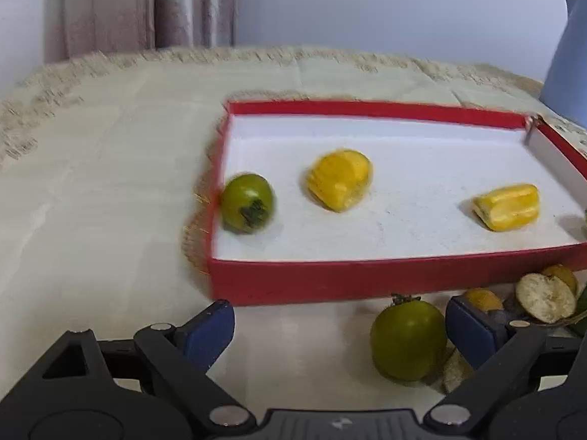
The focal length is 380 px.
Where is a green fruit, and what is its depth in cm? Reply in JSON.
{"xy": [406, 345], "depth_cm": 14.8}
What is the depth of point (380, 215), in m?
0.252
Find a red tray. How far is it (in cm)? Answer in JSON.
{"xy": [420, 270], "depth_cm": 18.5}
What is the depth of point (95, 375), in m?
0.066
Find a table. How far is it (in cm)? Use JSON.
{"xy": [67, 192], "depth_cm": 23.2}
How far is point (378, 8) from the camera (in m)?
1.072
